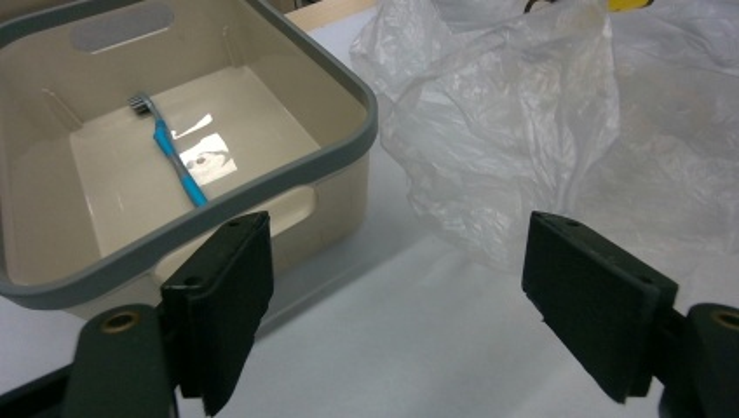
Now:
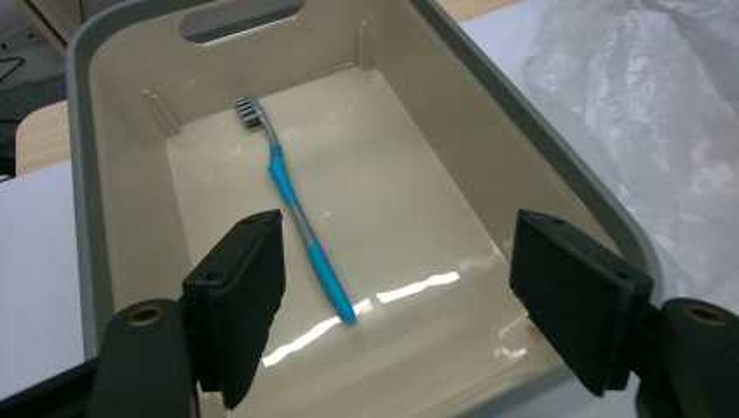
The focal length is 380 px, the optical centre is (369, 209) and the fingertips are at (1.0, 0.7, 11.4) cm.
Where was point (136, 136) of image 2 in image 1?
[42, 131]
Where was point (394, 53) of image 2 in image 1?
[259, 53]
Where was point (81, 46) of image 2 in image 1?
out of view
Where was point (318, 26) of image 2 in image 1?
[190, 35]
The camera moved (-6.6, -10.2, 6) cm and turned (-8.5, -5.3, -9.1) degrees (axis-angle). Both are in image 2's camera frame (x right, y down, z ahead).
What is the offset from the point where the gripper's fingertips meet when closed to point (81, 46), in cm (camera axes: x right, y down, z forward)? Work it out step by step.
Match in image 1: out of view, so can't triangulate
Depth by eye: about 20.4 cm
Right of the camera: about -15.7 cm
Down from the camera: about -8.9 cm
From the fingertips = (right, down, depth) - fingertips = (-15.7, -8.9, 20.4) - (1.0, 0.7, 11.4) = (-16.7, -9.6, 9.0) cm
If I closed now, would that point be between the fingertips? no
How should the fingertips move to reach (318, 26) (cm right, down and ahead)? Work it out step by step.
Match in image 1: (190, 35)
Lens distortion: small
Without the rotation = (190, 35) rotated by (8.5, 5.3, 9.1) degrees = (253, -56)
Shift in y = -56 - 26 = -82 px
Pixels from centre = -56 - 209 = -265 px
Depth = (focal length * move down - pixels from centre * move ahead) / shift = (380 * (-10.2) - (-265) * 6) / (-82) = (-3876 - (-1590)) / (-82) = -2286 / (-82) = 27.9 cm
Right of the camera = (x - centre x) * depth / focal length = (318 - 369) * 27.9 / 380 = -3.7 cm
Down from the camera = (y - centre y) * depth / focal length = (26 - 209) * 27.9 / 380 = -13.4 cm
From the fingertips = (right, down, depth) - fingertips = (-3.7, -13.4, 27.9) - (1.0, 0.7, 11.4) = (-4.7, -14.1, 16.5) cm
If I closed now, would that point be between the fingertips? no
